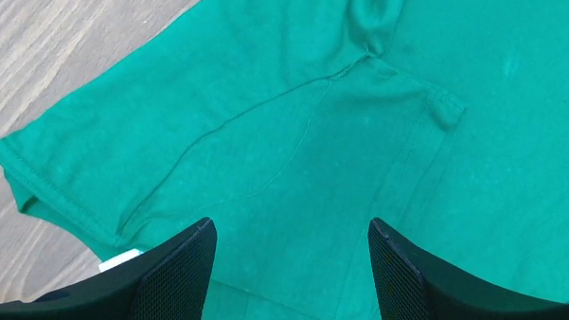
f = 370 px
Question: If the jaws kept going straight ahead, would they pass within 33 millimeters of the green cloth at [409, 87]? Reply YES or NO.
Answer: NO

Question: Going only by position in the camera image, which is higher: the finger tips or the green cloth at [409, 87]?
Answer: the green cloth at [409, 87]

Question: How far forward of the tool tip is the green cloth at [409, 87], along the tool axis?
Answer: 0.12 meters

